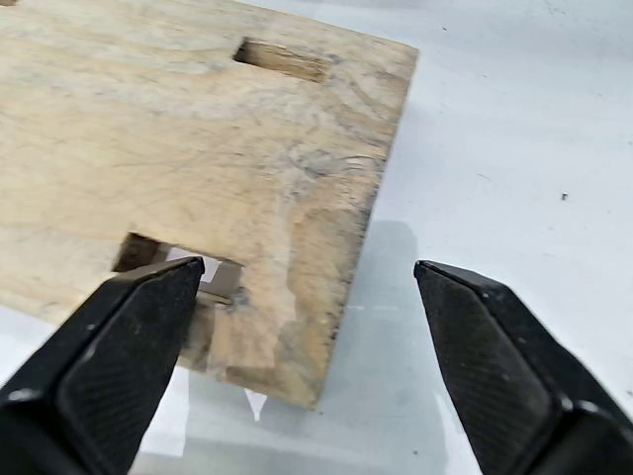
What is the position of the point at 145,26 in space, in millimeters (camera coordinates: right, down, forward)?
(-70, -94, 124)

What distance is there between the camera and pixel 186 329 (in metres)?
0.087

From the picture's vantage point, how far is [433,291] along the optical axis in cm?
8.8

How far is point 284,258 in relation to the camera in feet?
0.309

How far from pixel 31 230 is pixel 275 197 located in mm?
77

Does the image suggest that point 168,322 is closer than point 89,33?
Yes

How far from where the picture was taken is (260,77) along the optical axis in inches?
4.62

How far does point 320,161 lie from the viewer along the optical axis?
10.8 cm

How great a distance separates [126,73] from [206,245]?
80 millimetres

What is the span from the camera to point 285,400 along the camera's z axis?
0.088 meters

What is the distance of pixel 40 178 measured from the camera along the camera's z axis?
0.099 m

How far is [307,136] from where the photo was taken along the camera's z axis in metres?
0.111

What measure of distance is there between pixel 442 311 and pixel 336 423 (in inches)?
2.22

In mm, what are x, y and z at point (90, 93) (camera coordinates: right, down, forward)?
(-84, -59, 111)

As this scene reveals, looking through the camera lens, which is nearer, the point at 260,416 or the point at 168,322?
the point at 168,322

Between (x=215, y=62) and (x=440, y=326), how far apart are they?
0.127 meters

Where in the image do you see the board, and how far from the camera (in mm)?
(199,148), 106 mm
